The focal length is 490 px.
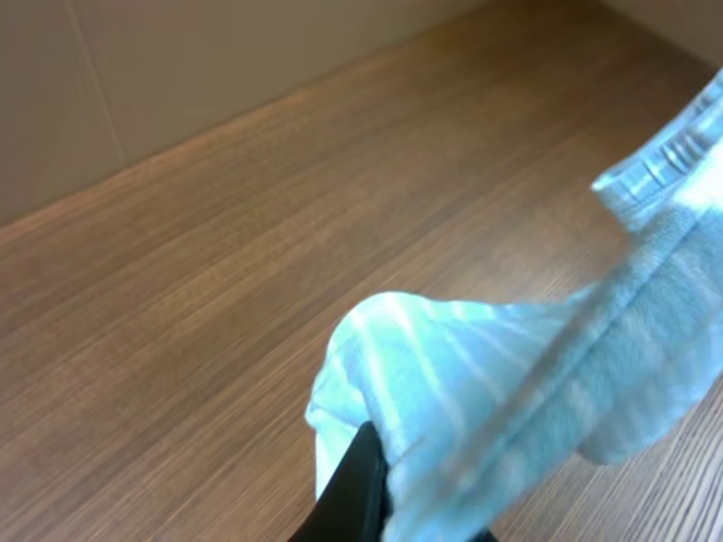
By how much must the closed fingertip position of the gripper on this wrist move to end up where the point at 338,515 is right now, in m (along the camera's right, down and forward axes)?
(-0.009, -0.004, -0.034)

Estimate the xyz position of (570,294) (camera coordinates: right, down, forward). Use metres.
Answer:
(0.192, 0.022, 0.436)

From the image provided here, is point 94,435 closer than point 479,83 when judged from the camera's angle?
Yes

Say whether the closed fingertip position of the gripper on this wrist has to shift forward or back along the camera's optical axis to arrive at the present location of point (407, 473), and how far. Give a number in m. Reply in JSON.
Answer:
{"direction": "back", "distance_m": 0.023}

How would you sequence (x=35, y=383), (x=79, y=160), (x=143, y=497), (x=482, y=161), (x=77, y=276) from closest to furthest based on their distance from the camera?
(x=143, y=497) → (x=35, y=383) → (x=77, y=276) → (x=79, y=160) → (x=482, y=161)

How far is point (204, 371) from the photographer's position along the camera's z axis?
36.5 cm

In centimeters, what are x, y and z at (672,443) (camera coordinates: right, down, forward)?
(24.6, 13.7, 36.5)

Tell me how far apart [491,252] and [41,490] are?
0.380 meters

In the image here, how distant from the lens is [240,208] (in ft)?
1.479

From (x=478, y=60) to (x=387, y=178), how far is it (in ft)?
0.843

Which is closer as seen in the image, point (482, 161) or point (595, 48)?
point (482, 161)

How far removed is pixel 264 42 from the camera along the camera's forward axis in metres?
0.477

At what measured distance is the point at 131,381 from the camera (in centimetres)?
35.6

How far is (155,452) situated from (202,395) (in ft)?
0.150

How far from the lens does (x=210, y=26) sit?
0.425 metres

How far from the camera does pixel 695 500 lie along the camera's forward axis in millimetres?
342

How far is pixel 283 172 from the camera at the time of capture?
0.481 meters

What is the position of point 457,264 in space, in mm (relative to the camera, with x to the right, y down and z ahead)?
(88, -6, 441)

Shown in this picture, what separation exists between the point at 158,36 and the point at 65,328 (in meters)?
0.237

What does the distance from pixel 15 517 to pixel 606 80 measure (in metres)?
0.750

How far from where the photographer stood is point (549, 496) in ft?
1.104

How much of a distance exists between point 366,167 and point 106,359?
0.934ft

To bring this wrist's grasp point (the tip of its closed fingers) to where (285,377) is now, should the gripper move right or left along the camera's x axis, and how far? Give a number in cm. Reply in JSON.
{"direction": "left", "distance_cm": 6.2}

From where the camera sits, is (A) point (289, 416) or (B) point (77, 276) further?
(B) point (77, 276)

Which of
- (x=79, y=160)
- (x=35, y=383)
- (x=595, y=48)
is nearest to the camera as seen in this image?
(x=35, y=383)

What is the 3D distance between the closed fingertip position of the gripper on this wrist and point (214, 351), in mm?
303

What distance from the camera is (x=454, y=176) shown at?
0.502 m
